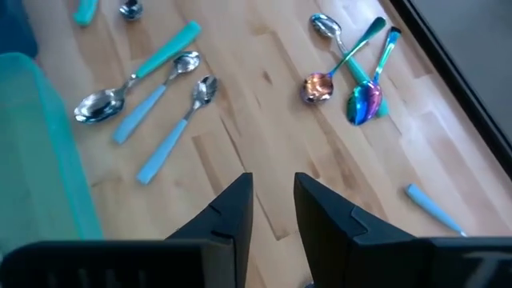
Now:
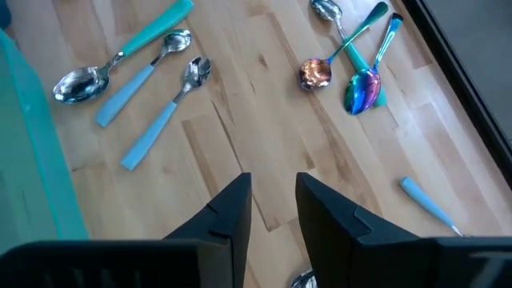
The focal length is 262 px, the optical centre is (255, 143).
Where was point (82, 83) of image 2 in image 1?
[101, 104]
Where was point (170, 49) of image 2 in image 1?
[180, 70]
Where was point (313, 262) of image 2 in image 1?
on the gripper
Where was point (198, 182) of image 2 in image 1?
[208, 194]
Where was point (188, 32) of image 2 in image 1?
[196, 53]
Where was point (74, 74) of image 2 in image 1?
[93, 96]
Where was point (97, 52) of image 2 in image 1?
[114, 76]
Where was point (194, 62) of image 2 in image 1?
[202, 81]
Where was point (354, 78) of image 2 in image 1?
[355, 89]
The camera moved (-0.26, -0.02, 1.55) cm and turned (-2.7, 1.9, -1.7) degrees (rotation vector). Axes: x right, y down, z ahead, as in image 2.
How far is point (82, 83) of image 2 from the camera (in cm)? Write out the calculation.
Match in image 1: (101, 104)
Lens distortion: small
Corrected for the turn = (101, 104) rotated by (2.7, -1.9, 1.7) degrees = (89, 86)
Parallax in x = 89 − 82 = 7 px, too small to triangulate
Depth by eye ≈ 27.6 cm
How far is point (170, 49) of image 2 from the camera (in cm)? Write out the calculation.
Match in image 1: (180, 70)
Lens distortion: small
Corrected for the turn = (180, 70) rotated by (2.7, -1.9, 1.7) degrees = (172, 53)
Parallax in y = 53 − 49 = 4 px, too small to triangulate
Depth by eye ≈ 31.6 cm
